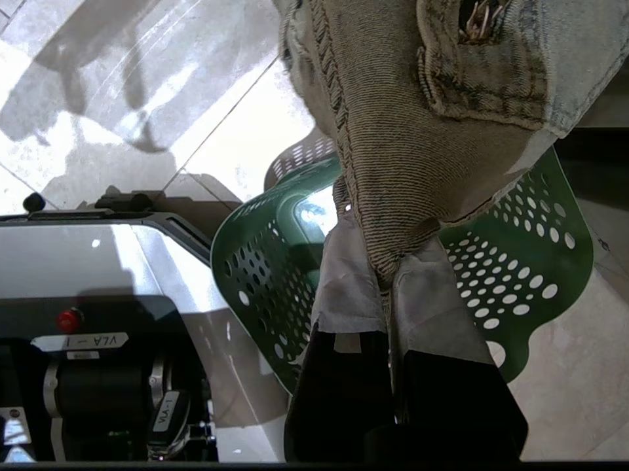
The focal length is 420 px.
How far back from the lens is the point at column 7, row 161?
Roughly 740 millimeters.
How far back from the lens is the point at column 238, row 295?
Roughly 496 millimeters.
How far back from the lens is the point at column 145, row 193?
Roughly 748 millimeters.
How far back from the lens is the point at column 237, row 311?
Roughly 477 millimeters.
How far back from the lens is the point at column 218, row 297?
Roughly 528 millimeters.
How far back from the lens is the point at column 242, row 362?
Roughly 574 millimeters.
